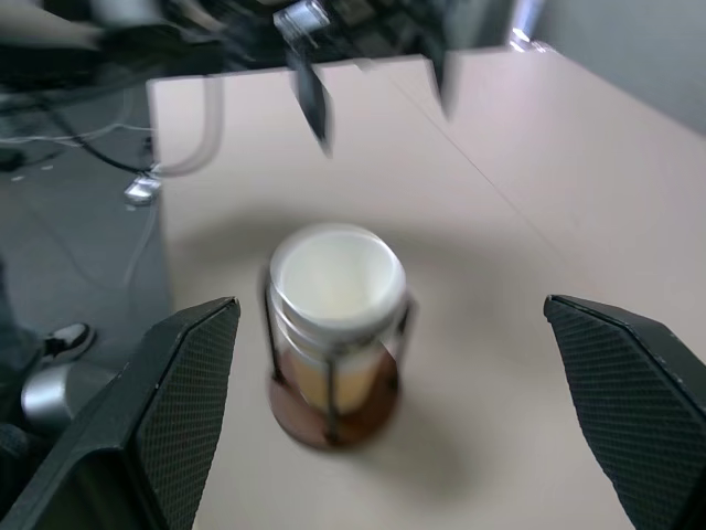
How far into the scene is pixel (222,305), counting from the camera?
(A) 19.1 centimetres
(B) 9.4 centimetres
(B)
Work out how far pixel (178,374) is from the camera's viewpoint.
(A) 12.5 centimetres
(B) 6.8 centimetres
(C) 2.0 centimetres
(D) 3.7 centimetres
(B)
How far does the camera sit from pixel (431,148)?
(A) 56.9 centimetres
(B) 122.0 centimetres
(A)
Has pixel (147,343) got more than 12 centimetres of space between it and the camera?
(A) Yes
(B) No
(B)
